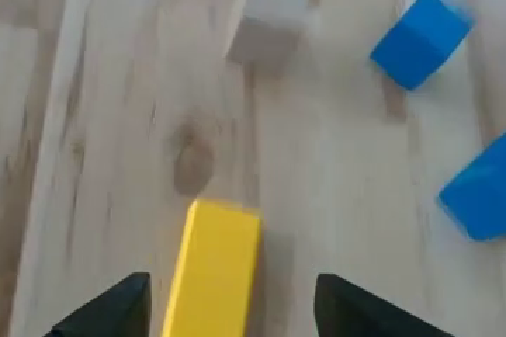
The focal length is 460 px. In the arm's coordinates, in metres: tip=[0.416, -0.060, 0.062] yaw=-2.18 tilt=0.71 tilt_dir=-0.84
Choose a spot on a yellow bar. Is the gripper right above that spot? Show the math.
Yellow bar: at (211, 282)
Spot straight below the gripper: (196, 324)
Offset right in the picture ≈ 0.006 m
Offset up in the picture ≈ 0.016 m
Picture right, in the arm's axes = (cos(yaw), sin(yaw)) = (cos(-2.18), sin(-2.18)) = (-0.572, -0.820)
Picture up, in the arm's axes = (-sin(yaw), cos(yaw)) = (0.820, -0.572)
Move = offset right × picture right + offset up × picture up = 0.006 × (-0.572, -0.820) + 0.016 × (0.820, -0.572) = (0.010, -0.014) m
New position = tip + move = (0.416, -0.060) + (0.010, -0.014) = (0.426, -0.074) m
Distance to move = √(0.010² + (-0.014)²) = 0.017 m
Lined up (within 0.02 m)? 0.017 < 0.02, so yes
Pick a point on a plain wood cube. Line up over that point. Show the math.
Plain wood cube: at (270, 28)
Spot straight below the gripper: (196, 324)
Offset right in the picture ≈ 0.031 m
Offset up in the picture ≈ 0.127 m
Picture right, in the arm's axes = (cos(yaw), sin(yaw)) = (cos(-2.18), sin(-2.18)) = (-0.572, -0.820)
Picture up, in the arm's axes = (-sin(yaw), cos(yaw)) = (0.820, -0.572)
Move = offset right × picture right + offset up × picture up = 0.031 × (-0.572, -0.820) + 0.127 × (0.820, -0.572) = (0.086, -0.098) m
New position = tip + move = (0.416, -0.060) + (0.086, -0.098) = (0.502, -0.158) m
Distance to move = √(0.086² + (-0.098)²) = 0.130 m
Lined up to begin with (within 0.02 m)? 0.130 ≥ 0.02, so no
